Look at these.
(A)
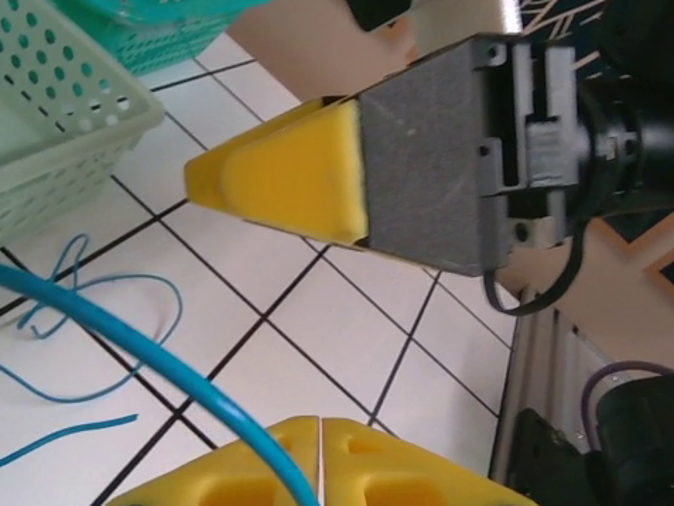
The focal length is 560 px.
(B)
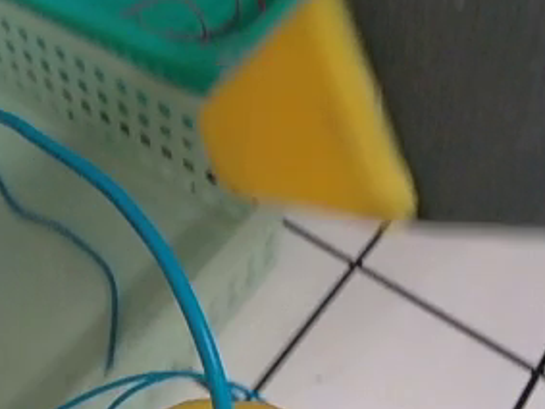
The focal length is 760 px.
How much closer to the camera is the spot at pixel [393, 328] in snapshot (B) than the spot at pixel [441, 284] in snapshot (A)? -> 0.165 metres
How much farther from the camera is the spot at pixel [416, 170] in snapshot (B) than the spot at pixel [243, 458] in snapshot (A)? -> 0.023 metres
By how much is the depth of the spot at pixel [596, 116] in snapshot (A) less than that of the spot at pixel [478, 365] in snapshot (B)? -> 0.180 metres
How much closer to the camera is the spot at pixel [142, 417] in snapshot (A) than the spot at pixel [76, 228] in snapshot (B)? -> 0.128 metres
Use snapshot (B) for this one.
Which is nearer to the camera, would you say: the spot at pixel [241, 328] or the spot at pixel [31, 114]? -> the spot at pixel [241, 328]
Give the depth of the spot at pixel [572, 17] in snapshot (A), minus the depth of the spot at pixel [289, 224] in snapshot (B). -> 0.120 metres
